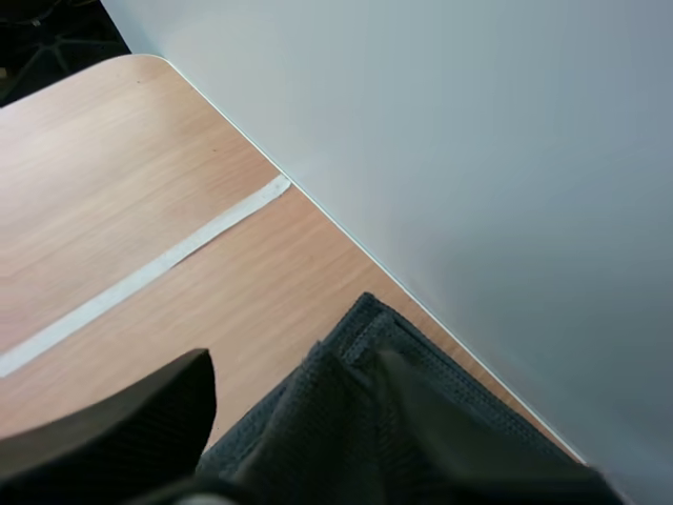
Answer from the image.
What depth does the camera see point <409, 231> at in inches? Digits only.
5.8
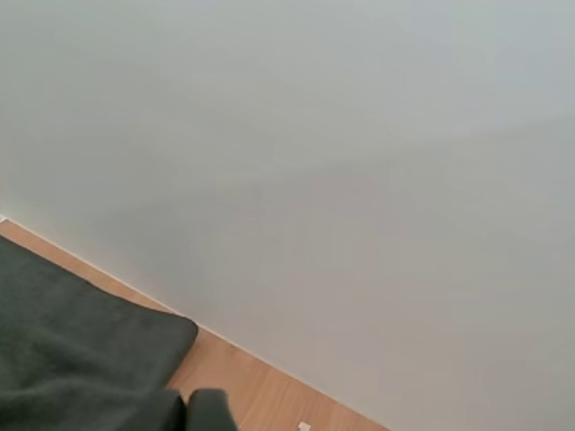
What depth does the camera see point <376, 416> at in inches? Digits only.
25.8
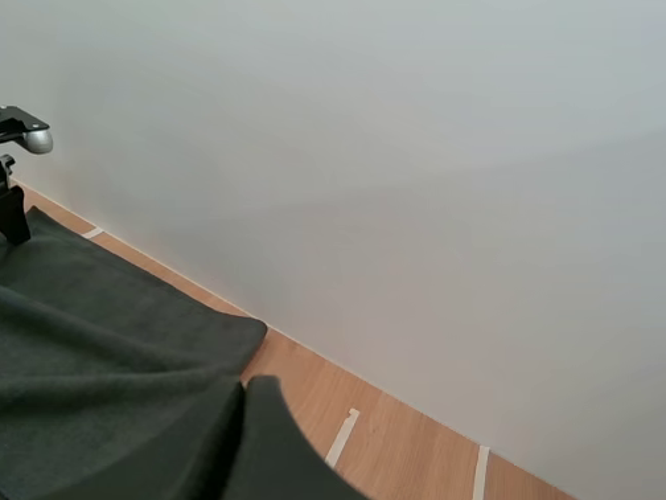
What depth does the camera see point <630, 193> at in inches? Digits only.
19.3
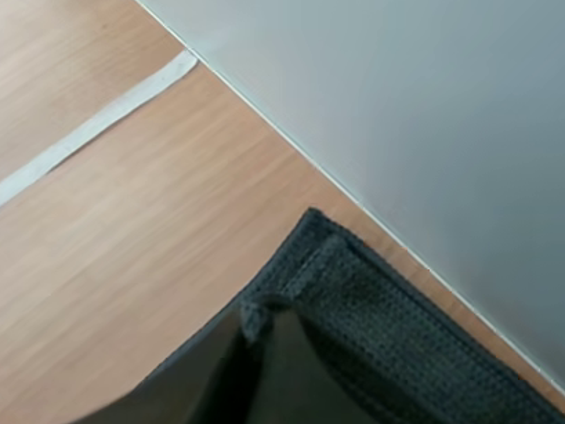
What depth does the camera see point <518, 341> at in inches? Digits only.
5.7
